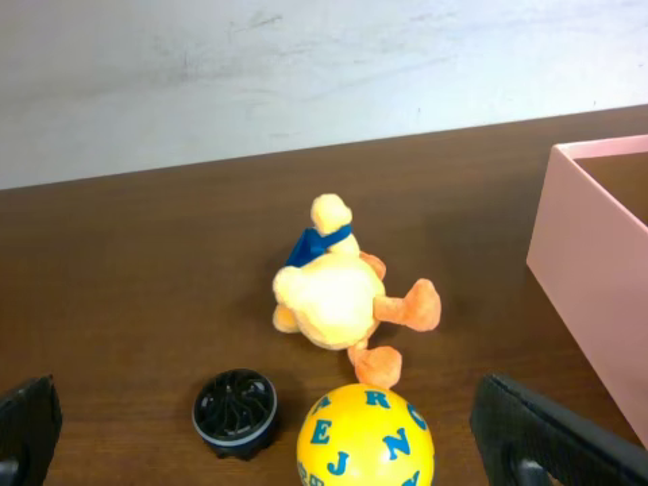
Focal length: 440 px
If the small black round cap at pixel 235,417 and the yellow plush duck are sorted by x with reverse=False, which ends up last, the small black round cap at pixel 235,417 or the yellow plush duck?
The yellow plush duck.
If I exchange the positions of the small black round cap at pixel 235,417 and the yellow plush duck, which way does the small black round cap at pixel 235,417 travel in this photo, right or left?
Right.
